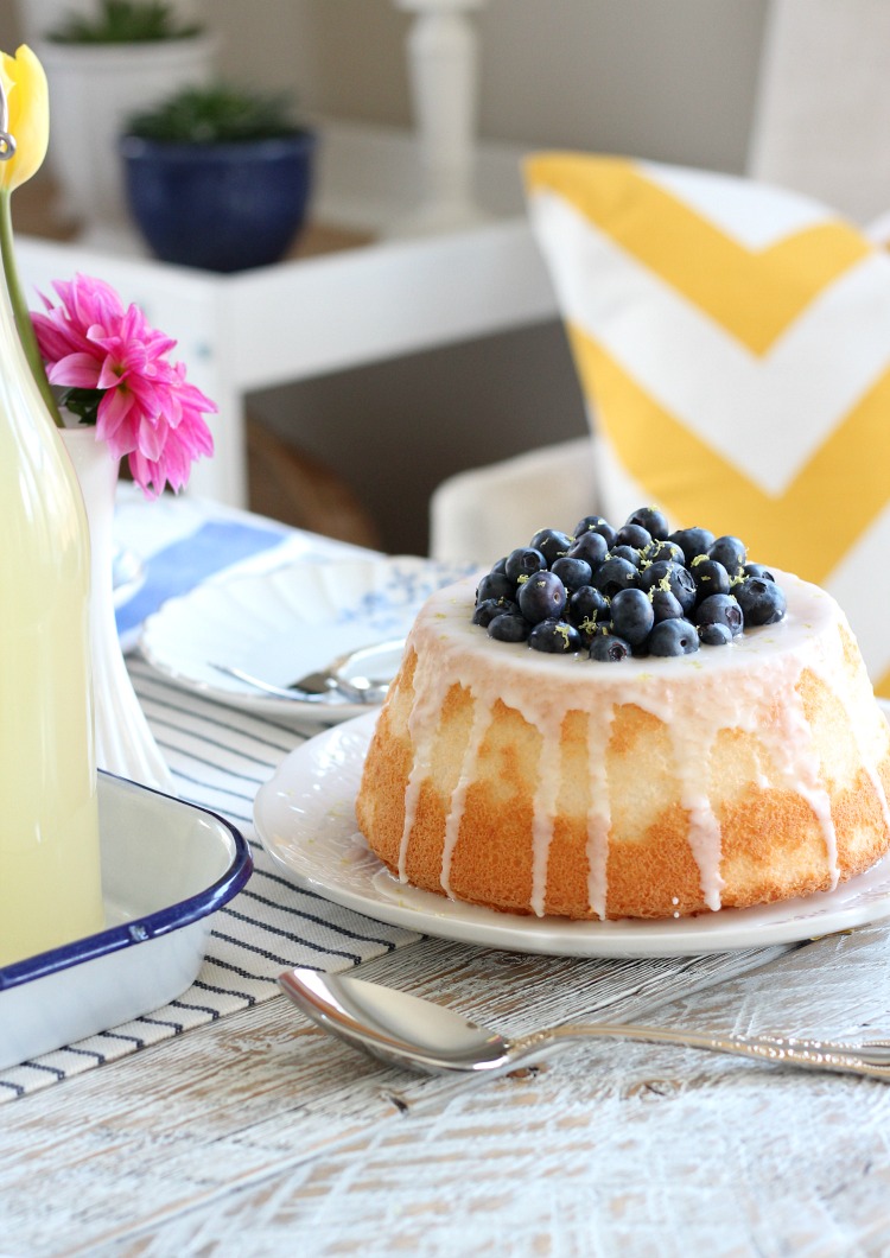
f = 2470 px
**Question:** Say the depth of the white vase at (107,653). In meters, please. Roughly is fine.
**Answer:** The camera is 1.0 meters from the white vase at (107,653).

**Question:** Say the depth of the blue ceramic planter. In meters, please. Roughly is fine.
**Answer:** The camera is 2.0 meters from the blue ceramic planter.

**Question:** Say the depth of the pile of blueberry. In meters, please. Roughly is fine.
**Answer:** The camera is 0.9 meters from the pile of blueberry.

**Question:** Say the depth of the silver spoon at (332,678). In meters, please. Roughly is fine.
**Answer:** The camera is 1.1 meters from the silver spoon at (332,678).

